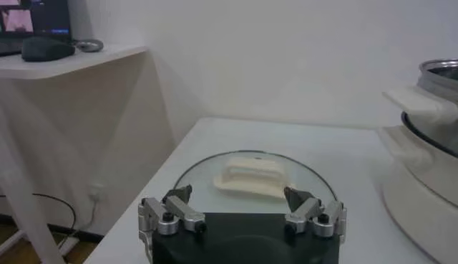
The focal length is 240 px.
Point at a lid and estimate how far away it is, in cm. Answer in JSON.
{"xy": [226, 168], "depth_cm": 39.1}
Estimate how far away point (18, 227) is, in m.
1.323
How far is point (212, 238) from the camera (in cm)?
13.6
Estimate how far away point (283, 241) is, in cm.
13.5
